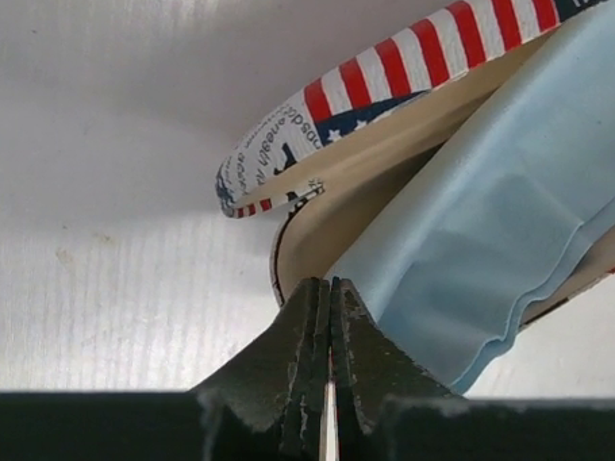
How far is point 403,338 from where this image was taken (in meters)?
0.154

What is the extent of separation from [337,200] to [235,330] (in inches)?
2.15

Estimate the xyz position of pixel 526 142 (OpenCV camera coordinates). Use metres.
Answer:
(0.065, -0.025, 0.166)

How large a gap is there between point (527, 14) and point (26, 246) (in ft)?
0.414

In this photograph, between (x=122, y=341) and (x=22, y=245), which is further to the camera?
(x=122, y=341)

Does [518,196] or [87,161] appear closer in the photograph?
[87,161]

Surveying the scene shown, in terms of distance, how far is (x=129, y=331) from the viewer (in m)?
0.171

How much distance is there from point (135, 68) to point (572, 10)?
0.308 feet

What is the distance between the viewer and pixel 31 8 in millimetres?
123

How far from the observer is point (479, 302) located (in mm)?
158

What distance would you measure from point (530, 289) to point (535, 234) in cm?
1.7

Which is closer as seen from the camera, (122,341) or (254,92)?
(254,92)

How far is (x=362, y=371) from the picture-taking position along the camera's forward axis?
8.4 centimetres

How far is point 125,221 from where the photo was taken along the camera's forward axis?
154 mm

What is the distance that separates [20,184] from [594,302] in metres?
0.224

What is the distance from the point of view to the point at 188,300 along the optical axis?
6.81 inches

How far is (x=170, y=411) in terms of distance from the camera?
0.032 meters

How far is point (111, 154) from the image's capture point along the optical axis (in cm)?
14.4

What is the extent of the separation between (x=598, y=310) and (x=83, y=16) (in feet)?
0.760

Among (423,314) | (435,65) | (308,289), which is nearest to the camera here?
(435,65)

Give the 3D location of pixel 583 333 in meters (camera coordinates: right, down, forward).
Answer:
(0.126, 0.047, 0.256)

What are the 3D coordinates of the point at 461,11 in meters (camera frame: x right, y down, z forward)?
(0.029, -0.041, 0.106)

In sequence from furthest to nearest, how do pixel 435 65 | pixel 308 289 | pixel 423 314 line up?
pixel 423 314 → pixel 308 289 → pixel 435 65
